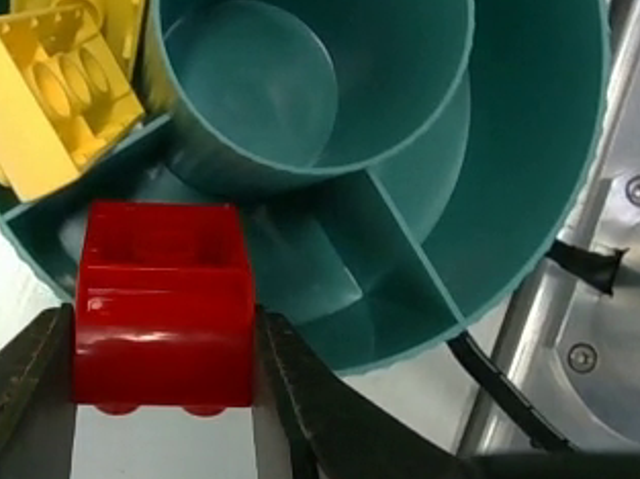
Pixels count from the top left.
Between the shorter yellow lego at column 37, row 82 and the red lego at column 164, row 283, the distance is 46mm.
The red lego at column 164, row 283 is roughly 32mm across.
